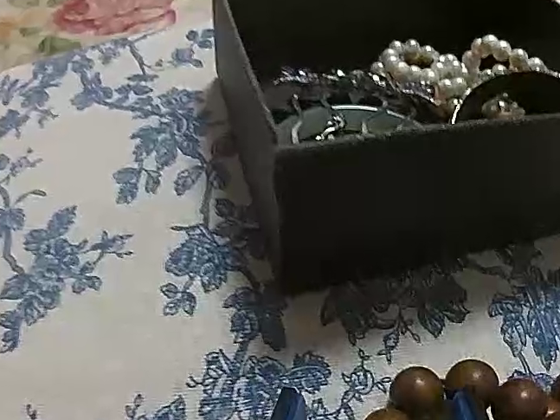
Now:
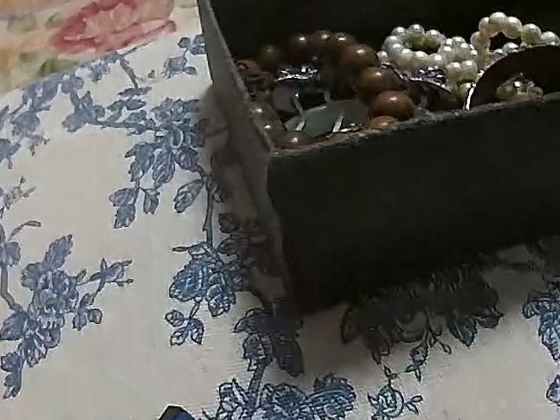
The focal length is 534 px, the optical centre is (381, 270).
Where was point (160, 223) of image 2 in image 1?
[160, 203]
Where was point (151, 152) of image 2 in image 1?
[154, 136]
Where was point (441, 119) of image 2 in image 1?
[430, 131]
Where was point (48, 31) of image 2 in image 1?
[50, 8]
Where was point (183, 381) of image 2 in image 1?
[173, 348]
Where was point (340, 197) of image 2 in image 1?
[334, 191]
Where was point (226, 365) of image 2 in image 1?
[214, 337]
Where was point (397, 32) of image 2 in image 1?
[394, 46]
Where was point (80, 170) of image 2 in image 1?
[86, 146]
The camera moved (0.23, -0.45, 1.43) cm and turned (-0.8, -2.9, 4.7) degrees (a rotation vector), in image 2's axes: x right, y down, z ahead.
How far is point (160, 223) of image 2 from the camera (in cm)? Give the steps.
Match in image 1: (160, 203)
Lens distortion: too large to triangulate
Estimated depth: about 16.0 cm
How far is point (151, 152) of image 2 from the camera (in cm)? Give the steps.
Match in image 1: (154, 136)
Lens distortion: too large to triangulate
Estimated depth: about 18.1 cm
